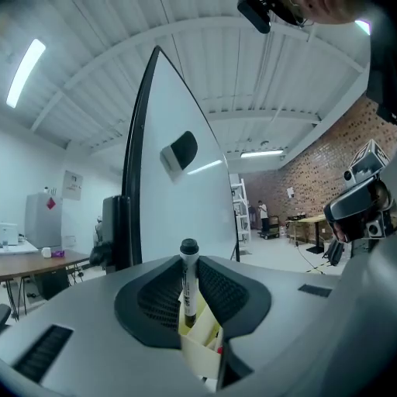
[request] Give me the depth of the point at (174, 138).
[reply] 24.6cm.
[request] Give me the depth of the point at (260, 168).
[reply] 357.4cm.
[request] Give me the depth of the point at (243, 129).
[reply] 241.7cm.
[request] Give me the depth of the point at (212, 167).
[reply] 58.0cm.
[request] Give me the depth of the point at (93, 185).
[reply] 234.7cm.
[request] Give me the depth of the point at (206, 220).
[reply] 37.3cm.
